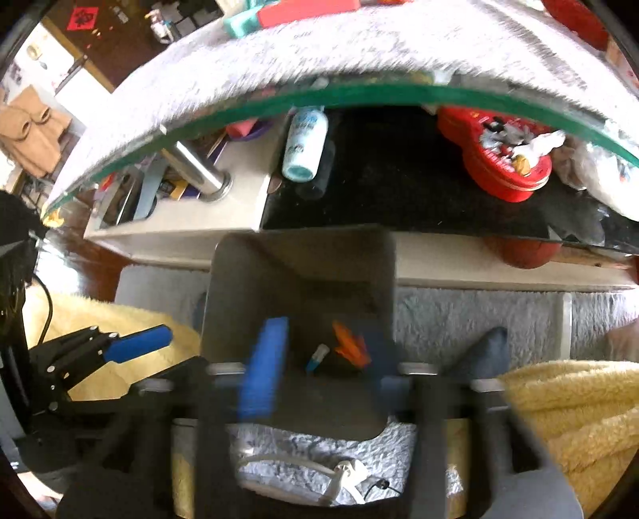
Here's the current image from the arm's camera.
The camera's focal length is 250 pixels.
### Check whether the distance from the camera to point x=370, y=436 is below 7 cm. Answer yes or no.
No

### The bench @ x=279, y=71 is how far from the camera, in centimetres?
8.6 cm

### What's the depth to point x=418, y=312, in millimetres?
390 mm

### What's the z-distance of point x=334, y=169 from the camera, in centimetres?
27.2 cm

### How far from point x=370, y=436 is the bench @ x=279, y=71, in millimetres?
249 mm

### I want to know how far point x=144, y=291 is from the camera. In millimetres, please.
585 mm

